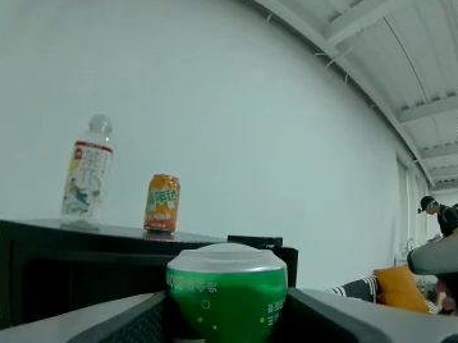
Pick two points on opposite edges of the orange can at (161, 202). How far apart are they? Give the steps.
Real span ≈ 6.2 cm
Opposite edges: (146, 201), (178, 205)
Apparent span = √((178 − 146)² + (205 − 201)²) = 32 px
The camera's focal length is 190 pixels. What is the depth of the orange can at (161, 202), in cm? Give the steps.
Distance from the camera = focal length × real span ÷ apparent span = 190 × 6.2 ÷ 32 = 36.8 cm
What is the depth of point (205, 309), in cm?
9.0
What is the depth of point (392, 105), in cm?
216.1
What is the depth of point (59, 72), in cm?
59.0
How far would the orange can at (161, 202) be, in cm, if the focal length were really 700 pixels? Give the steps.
Distance from the camera = focal length × real span ÷ apparent span = 700 × 6.2 ÷ 32 = 135.6 cm
